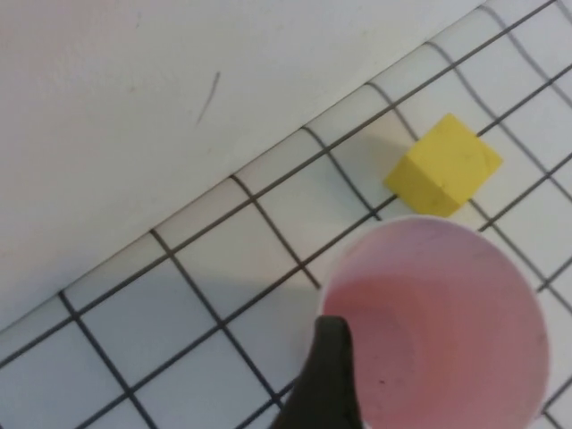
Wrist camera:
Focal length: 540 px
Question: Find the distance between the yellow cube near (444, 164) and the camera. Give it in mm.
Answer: About 254 millimetres.

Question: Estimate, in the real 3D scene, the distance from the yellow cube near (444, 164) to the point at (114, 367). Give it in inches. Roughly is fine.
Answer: Estimated: 7 inches.

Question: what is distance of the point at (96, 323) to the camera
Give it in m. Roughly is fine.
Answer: I'd estimate 0.24 metres.

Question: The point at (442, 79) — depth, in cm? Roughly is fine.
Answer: The depth is 31 centimetres.

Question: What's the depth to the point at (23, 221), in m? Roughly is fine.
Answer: About 0.18 metres.

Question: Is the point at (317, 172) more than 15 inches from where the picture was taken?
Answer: No.

